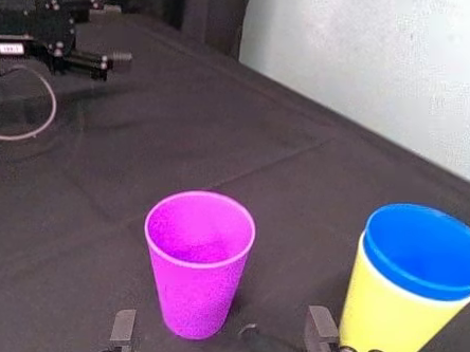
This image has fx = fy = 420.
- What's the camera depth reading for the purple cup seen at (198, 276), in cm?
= 22.2
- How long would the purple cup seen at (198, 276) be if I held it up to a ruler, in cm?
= 9.4
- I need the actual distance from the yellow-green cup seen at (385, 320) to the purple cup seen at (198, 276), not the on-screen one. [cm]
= 10.5
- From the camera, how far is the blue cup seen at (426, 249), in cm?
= 25.0
